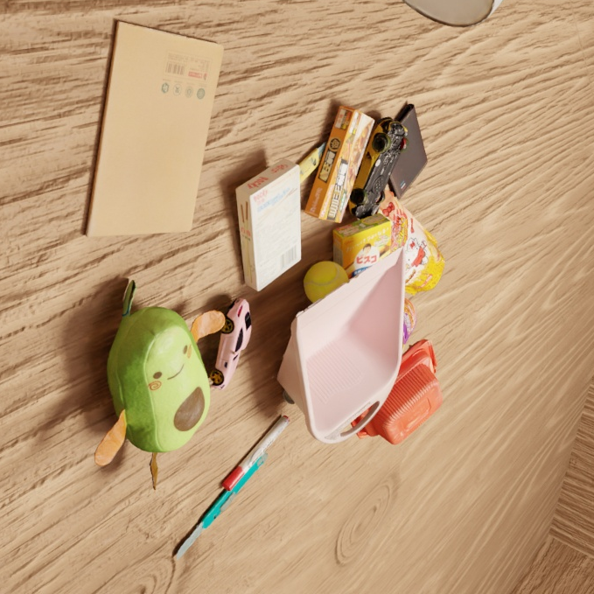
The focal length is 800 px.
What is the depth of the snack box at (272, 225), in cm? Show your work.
Endpoints: (268, 167), (270, 283)
True size ≈ 14.6 cm
Size in the image = √((270 - 268)² + (283 - 167)²) = 116 px
Distance from the camera = focal length · true size / size in the image = 800 · 14.6 / 116 = 100.7 cm
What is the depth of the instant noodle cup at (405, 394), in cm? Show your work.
Endpoints: (429, 340), (373, 436)
True size ≈ 18.5 cm
Size in the image = √((429 - 373)² + (436 - 340)²) = 111 px
Distance from the camera = focal length · true size / size in the image = 800 · 18.5 / 111 = 133.3 cm
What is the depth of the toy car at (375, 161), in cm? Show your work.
Endpoints: (397, 120), (355, 218)
True size ≈ 15.7 cm
Size in the image = √((397 - 355)² + (218 - 120)²) = 107 px
Distance from the camera = focal length · true size / size in the image = 800 · 15.7 / 107 = 117.4 cm
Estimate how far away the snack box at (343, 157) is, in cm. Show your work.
Endpoints: (358, 109), (320, 219)
True size ≈ 16.0 cm
Size in the image = √((358 - 320)² + (219 - 109)²) = 116 px
Distance from the camera = focal length · true size / size in the image = 800 · 16.0 / 116 = 110.3 cm
